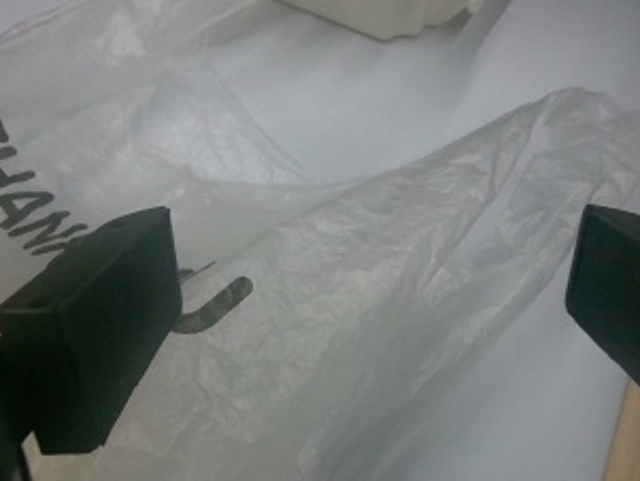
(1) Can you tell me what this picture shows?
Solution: A crumpled, translucent plastic bag with dark printed lettering lies on a white surface between two black gripper fingers, with part of a pale object at the top edge.
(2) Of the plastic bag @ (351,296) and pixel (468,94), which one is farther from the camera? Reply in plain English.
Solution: Between pixel (468,94) and the plastic bag @ (351,296), the more distant from the lens is pixel (468,94).
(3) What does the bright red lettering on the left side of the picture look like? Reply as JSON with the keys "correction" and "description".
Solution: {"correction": "The lettering is not bright red; it is dark grey or black.", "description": "Thick, slanted capital letters, partly hidden by the gripper finger."}
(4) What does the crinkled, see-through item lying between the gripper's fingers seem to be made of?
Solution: It seems to be made of thin, translucent plastic.
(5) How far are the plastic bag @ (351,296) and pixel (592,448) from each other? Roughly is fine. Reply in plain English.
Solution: The actual distance between the plastic bag @ (351,296) and pixel (592,448) is close to 121 millimetres.
